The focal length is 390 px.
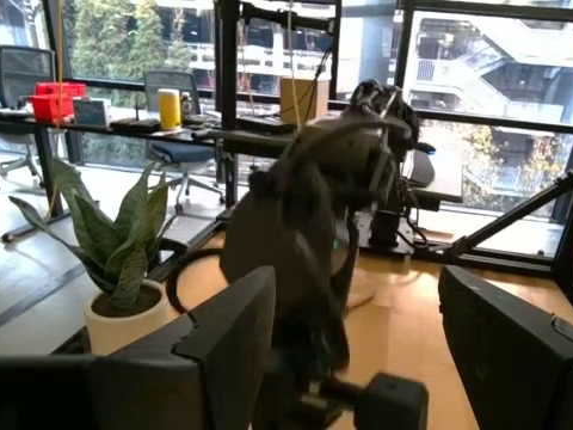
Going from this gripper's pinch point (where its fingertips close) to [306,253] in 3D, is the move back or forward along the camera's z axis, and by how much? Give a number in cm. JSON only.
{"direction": "forward", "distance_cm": 11.1}

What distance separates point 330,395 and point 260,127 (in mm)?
1077

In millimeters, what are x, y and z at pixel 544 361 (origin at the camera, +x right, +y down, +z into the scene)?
(42, 24, 58)

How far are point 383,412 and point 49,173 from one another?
3268 mm

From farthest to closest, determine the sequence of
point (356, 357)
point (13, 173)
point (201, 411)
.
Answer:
1. point (13, 173)
2. point (356, 357)
3. point (201, 411)

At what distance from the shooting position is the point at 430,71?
9.380 feet

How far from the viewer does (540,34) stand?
2.596 meters

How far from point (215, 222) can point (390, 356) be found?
513 millimetres

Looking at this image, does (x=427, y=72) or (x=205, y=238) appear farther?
(x=427, y=72)

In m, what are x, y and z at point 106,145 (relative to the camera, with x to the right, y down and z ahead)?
(-1.588, -0.621, 3.610)

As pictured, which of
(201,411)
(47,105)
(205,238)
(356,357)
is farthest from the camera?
(47,105)

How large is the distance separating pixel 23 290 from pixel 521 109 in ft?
11.087

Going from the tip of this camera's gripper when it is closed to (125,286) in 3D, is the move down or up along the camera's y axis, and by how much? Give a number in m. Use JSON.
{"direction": "down", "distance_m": 0.065}

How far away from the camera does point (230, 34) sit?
3.771 feet

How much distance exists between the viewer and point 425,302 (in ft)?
2.154

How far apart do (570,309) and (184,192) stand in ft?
9.866

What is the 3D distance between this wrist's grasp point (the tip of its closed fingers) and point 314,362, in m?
0.156

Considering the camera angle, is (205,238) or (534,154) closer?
(205,238)

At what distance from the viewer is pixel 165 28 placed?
326.5 centimetres

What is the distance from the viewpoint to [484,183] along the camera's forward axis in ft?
9.822

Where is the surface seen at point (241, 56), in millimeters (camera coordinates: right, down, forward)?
(-133, -481, 1197)

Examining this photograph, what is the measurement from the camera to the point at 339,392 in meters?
0.262

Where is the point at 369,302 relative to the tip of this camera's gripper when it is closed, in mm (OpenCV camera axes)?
(122, 131, 545)

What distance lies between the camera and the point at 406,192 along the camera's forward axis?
775 mm

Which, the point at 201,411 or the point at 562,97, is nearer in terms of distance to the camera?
the point at 201,411

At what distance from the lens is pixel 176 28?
324.6 centimetres

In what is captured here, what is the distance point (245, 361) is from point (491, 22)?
3.300 meters
